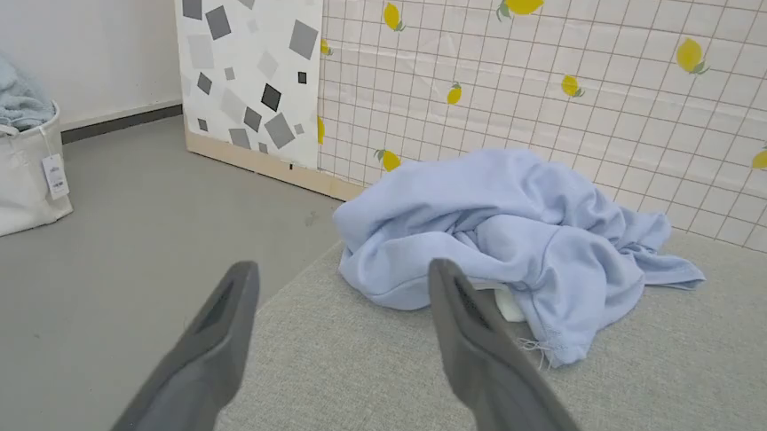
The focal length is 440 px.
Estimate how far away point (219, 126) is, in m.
1.361
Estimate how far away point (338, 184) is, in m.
1.213
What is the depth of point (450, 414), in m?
0.247
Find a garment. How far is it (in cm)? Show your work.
Pixel: (498, 211)
Edge pixels: (361, 195), (641, 293)
Apparent size = sqrt((641 - 361)^2 + (293 - 195)^2) = 297 px
Real size ≈ 21.7 cm
Depth = focal length * real size / apparent size = 440 * 21.7 / 297 = 32.1 cm
